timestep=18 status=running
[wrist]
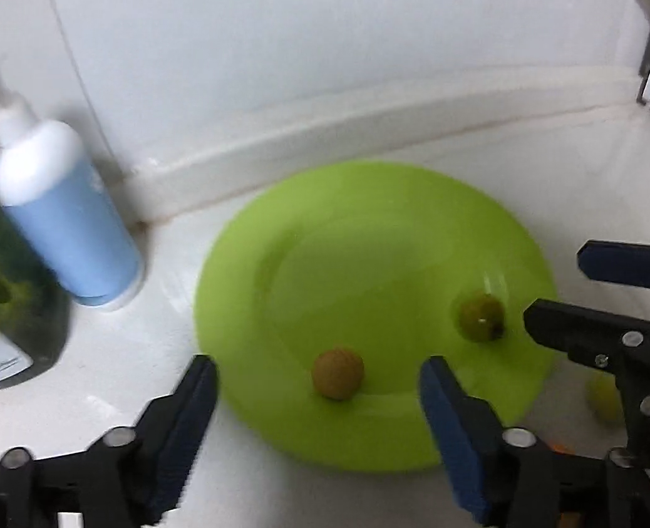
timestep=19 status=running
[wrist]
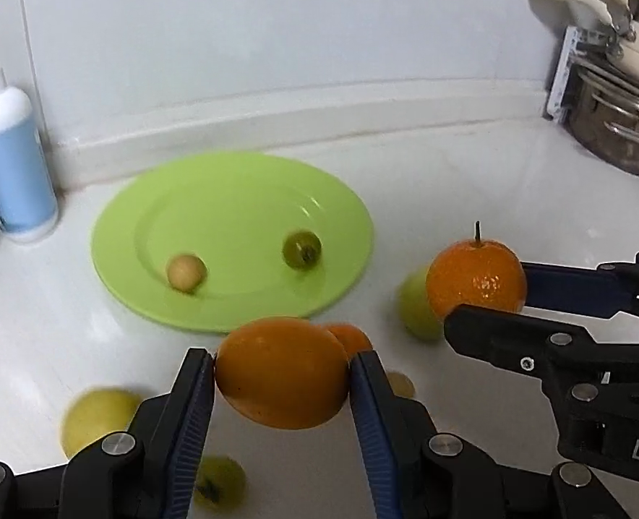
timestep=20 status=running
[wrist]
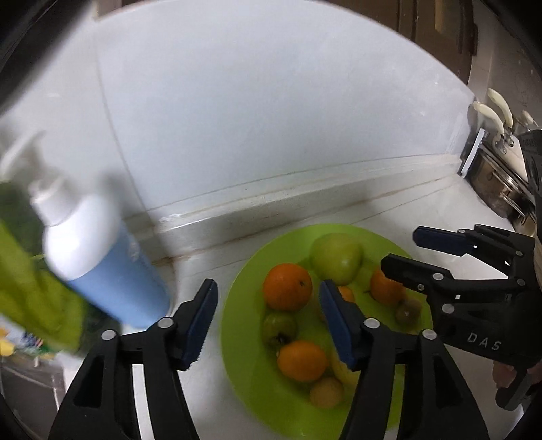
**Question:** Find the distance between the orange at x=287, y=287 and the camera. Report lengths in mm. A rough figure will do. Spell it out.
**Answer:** one hundred fifty-seven millimetres

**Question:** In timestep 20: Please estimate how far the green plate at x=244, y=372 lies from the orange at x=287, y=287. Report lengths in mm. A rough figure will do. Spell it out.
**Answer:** seventy-six millimetres

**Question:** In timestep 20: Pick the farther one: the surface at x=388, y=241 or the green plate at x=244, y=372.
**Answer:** the surface at x=388, y=241

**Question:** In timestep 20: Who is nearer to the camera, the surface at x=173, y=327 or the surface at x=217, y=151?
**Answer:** the surface at x=173, y=327

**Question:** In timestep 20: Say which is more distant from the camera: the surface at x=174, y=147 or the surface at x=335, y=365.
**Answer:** the surface at x=174, y=147

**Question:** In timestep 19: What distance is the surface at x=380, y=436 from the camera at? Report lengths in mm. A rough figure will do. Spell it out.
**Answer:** eighty-four millimetres

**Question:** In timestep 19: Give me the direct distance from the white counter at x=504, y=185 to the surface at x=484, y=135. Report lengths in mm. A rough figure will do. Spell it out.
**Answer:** one hundred thirty-three millimetres

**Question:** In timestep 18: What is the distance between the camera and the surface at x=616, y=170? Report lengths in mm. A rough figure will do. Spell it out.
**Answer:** three hundred sixteen millimetres

